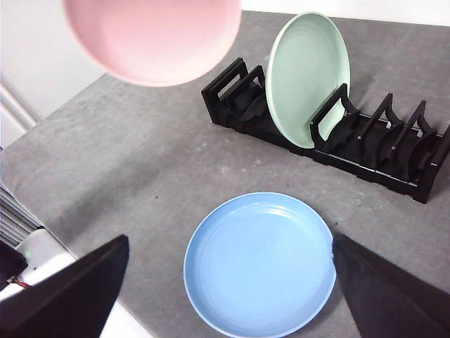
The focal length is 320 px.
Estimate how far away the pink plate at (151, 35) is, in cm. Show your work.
True span ~ 16.9 cm
Edge pixels: (80, 43), (232, 43)
Apparent span = 232 - 80 = 152 px
Distance = focal length * true span / apparent span = 320 * 16.9 / 152 = 35.6 cm
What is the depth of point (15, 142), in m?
0.793
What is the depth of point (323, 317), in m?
0.369
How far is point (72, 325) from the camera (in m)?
0.087
